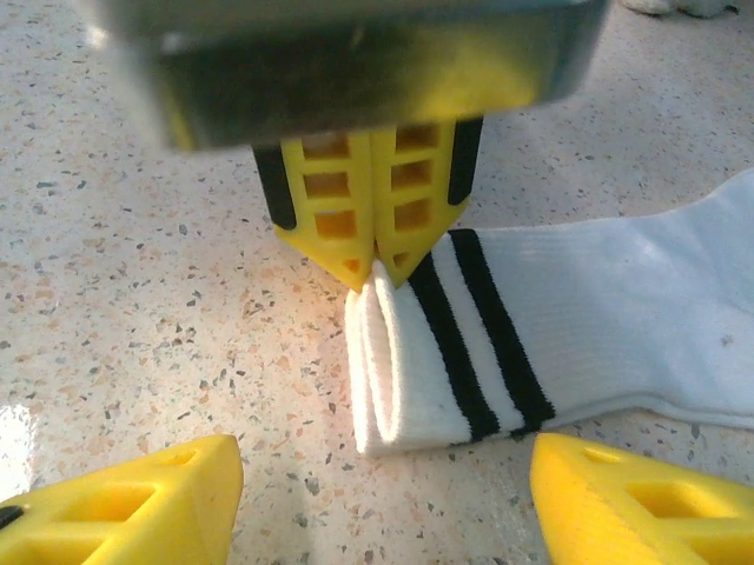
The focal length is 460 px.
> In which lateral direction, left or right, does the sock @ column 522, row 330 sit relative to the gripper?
right
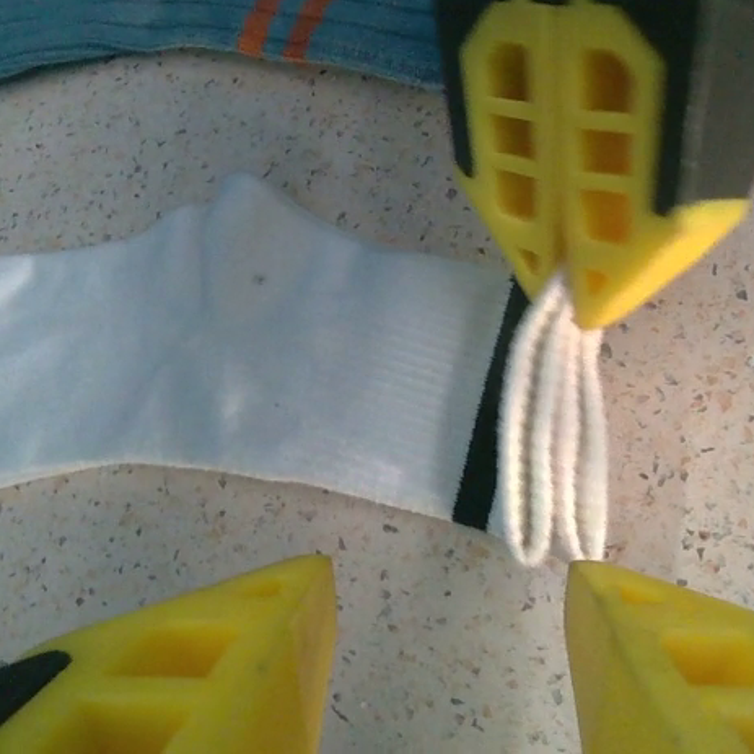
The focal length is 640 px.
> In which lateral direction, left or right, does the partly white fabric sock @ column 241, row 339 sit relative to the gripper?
left
